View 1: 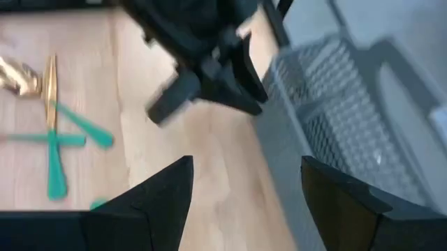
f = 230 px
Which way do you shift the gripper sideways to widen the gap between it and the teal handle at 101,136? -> Right
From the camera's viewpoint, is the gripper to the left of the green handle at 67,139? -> No
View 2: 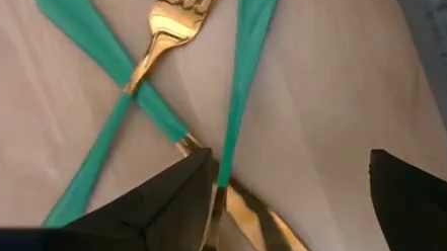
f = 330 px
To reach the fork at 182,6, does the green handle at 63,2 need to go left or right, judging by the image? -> Right
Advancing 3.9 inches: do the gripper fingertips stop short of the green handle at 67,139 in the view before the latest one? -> Yes
